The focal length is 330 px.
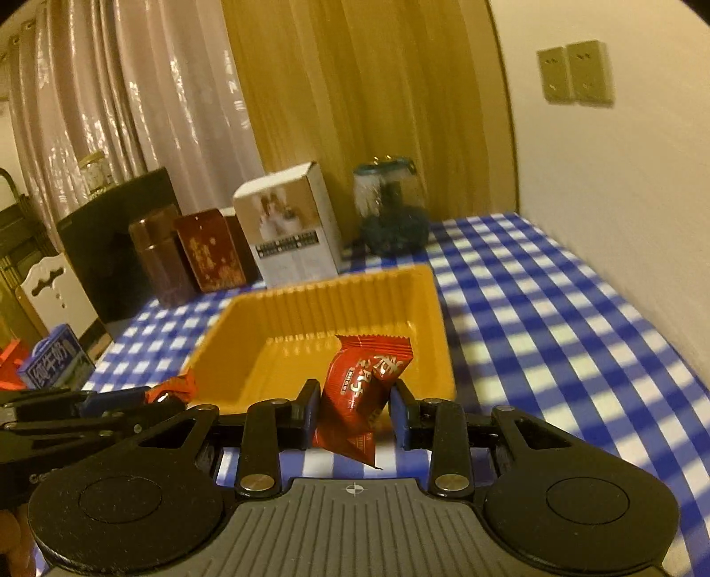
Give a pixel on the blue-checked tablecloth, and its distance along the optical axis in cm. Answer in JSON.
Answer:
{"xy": [554, 320], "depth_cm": 35.3}

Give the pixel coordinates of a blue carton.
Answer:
(53, 363)

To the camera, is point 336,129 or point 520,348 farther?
point 336,129

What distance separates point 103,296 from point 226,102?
1.003m

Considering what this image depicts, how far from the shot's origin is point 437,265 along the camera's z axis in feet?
1.731

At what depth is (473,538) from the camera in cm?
4.2

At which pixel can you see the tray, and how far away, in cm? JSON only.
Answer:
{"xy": [430, 310], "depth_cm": 32.2}

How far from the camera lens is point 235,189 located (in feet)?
4.798

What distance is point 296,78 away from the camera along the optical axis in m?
0.506

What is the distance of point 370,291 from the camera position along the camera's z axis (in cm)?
41.0

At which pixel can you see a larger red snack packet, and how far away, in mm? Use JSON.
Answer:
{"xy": [359, 391], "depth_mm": 129}

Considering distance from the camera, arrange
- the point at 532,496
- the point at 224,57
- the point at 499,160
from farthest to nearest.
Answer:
the point at 224,57, the point at 499,160, the point at 532,496

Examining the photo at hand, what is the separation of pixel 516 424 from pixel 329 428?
0.252ft

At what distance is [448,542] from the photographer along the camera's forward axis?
0.138 feet

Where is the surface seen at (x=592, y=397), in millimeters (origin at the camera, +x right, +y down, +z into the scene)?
(227, 87, 249)

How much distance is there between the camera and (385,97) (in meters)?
0.531

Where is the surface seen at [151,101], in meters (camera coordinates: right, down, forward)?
(-0.989, -1.000, 1.165)

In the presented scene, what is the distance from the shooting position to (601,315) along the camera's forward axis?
33.1 centimetres

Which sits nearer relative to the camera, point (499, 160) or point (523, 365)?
point (523, 365)

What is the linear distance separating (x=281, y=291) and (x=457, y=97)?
493mm

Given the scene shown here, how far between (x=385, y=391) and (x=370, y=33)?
0.630 metres
